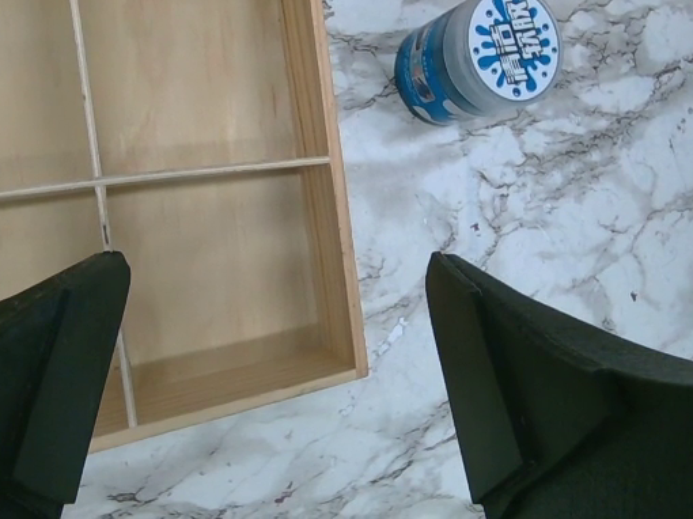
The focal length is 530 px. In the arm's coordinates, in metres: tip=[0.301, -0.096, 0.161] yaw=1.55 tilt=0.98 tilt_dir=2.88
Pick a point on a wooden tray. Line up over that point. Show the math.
Wooden tray: pixel (84, 87)
Where the gripper would land: (196, 250)
Offset right in the picture ≈ -0.055 m
Offset up in the picture ≈ 0.071 m
Picture right, in the arm's axes = (cos(yaw), sin(yaw)) = (cos(1.55), sin(1.55)) = (0.021, 1.000)
Picture up, in the arm's axes = (-sin(yaw), cos(yaw)) = (-1.000, 0.021)
Move = offset right × picture right + offset up × picture up = -0.055 × (0.021, 1.000) + 0.071 × (-1.000, 0.021) = (-0.072, -0.054) m
Goal = tip + move = (0.301, -0.096) + (-0.072, -0.054) = (0.229, -0.150) m
Distance to move = √((-0.072)² + (-0.054)²) = 0.090 m
Lined up already (within 0.02 m)? 0.090 ≥ 0.02, so no
